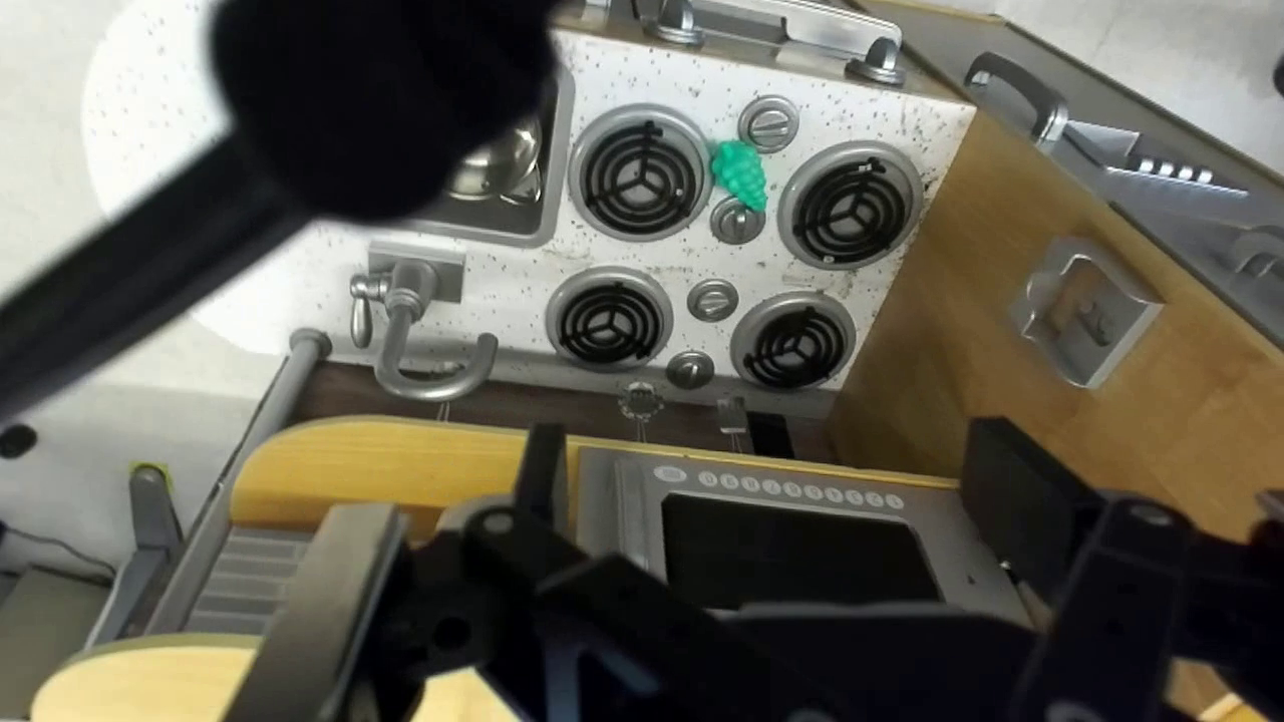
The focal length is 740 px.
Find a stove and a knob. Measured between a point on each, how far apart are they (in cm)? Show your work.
Stove: pixel (682, 259), depth ~ 73.3 cm
Knob: pixel (738, 227), depth ~ 70.3 cm
Difference across the image ~ 5.8 cm
Depth difference = 73.3 - 70.3 = 3.0 cm
Distance = sqrt(difference across the image**2 + depth difference**2) = sqrt(5.8**2 + 3.0**2) = 6.5 cm
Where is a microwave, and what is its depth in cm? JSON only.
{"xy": [791, 542], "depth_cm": 53.0}
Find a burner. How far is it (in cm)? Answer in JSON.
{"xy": [643, 185], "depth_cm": 67.8}
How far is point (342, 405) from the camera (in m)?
0.742
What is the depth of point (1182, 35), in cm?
118.6
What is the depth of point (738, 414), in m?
0.818
